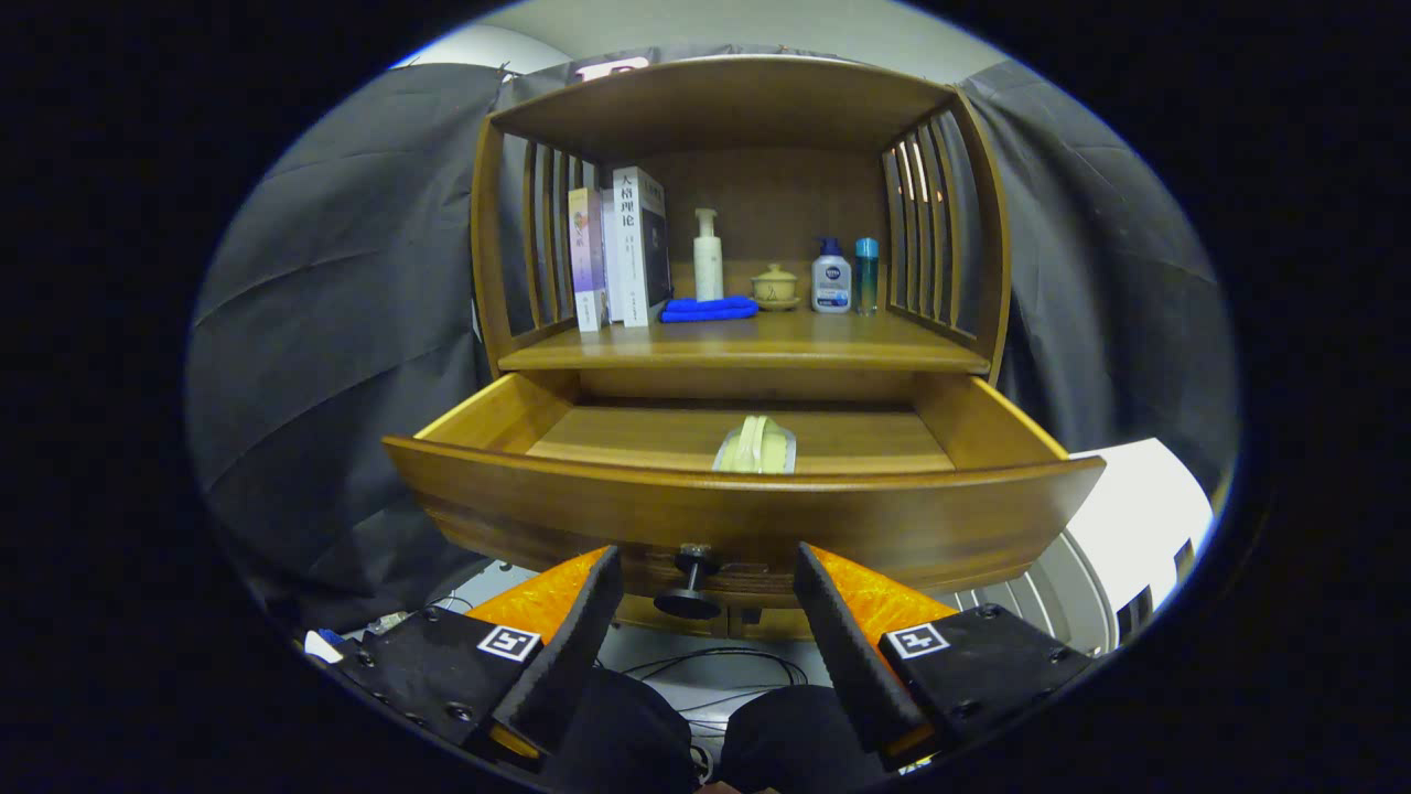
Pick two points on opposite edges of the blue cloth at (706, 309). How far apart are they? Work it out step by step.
Actual span ≈ 13.4 cm
Edge pixels: (661, 312), (758, 306)
Span in the image = √((758 - 661)² + (312 - 306)²) = 97 px
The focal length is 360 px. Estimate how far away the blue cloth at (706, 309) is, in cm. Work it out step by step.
Depth = focal length × actual span / span in the image = 360 × 13.4 / 97 = 49.7 cm
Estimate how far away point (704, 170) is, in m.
0.511
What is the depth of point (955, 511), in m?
0.130
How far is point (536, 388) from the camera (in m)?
0.395
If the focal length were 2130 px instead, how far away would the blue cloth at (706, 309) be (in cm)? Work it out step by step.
Depth = focal length × actual span / span in the image = 2130 × 13.4 / 97 = 294.2 cm
